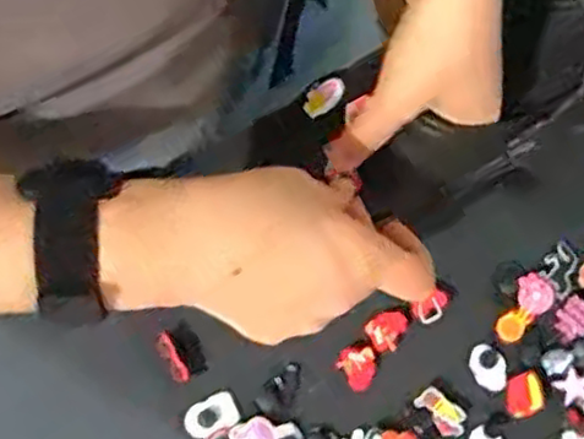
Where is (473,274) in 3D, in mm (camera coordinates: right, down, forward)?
(116, 35, 488)

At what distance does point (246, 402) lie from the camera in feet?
1.611

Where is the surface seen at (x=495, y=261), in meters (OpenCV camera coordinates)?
(0.131, 0.027, 0.488)

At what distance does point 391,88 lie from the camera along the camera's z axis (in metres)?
0.373

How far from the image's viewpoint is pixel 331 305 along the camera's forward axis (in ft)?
1.143

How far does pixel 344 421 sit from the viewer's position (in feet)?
1.575

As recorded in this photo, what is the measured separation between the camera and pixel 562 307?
1.541ft

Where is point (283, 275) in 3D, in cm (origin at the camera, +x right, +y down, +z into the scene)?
(-0.2, 2.3, 33.2)

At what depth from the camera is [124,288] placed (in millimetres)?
315

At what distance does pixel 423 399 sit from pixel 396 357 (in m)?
0.031

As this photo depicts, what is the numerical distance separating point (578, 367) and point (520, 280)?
6.4 cm

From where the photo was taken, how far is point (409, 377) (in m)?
0.477

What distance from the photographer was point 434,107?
0.375 meters

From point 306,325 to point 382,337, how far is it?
139 mm

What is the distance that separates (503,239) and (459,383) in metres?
0.095

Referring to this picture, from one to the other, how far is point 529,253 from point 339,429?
163 mm

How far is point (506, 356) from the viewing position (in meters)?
0.471

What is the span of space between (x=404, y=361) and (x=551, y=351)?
91mm
